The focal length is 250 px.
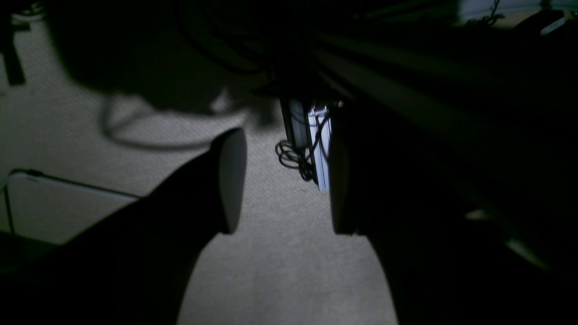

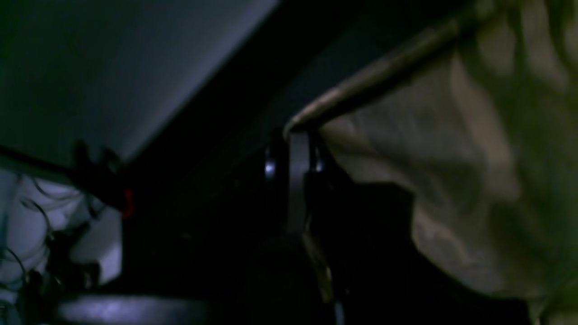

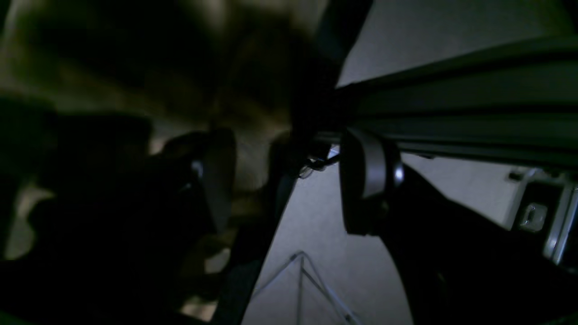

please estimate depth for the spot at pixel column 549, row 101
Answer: About 12.0 centimetres.
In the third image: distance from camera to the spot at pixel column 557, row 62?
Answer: About 12.0 centimetres.
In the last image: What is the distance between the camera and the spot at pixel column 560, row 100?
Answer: About 11.7 centimetres.
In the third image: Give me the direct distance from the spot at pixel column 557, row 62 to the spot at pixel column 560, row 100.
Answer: About 2.0 centimetres.
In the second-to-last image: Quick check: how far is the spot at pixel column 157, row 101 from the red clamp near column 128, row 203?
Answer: About 21.4 centimetres.
